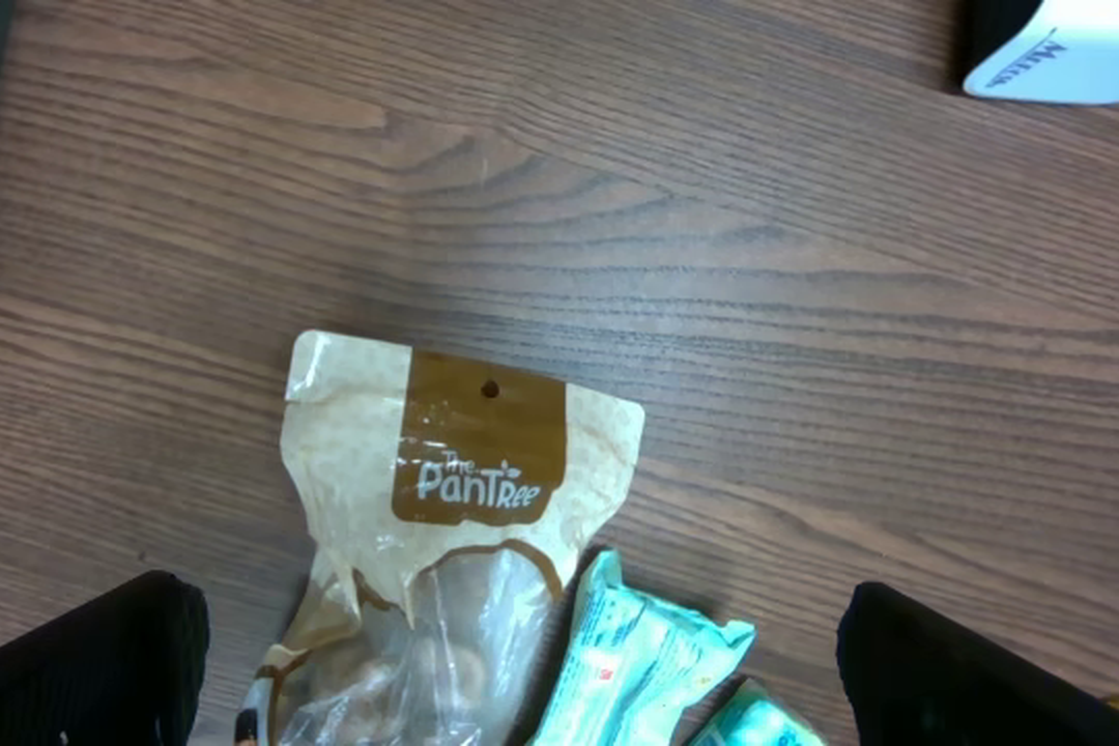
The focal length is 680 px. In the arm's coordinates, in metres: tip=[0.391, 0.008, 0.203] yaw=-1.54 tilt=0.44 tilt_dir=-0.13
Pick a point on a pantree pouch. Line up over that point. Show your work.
Pantree pouch: pixel (461, 458)
Where the gripper would land: (481, 456)
Error right in the picture ≈ -0.008 m
Error up in the picture ≈ -0.001 m
Picture right, in the arm's axes = (cos(yaw), sin(yaw)) = (cos(-1.54), sin(-1.54)) = (0.031, -1.000)
Picture up, in the arm's axes = (-sin(yaw), cos(yaw)) = (1.000, 0.031)
Move = error right × picture right + error up × picture up = -0.008 × (0.031, -1.000) + (-0.001) × (1.000, 0.031) = (-0.001, 0.008) m
Target = tip + move = (0.391, 0.008) + (-0.001, 0.008) = (0.390, 0.016) m
Distance to move = √((-0.001)² + 0.008²) = 0.008 m
Lined up before the move (within 0.02 m)? 0.008 < 0.02, so yes
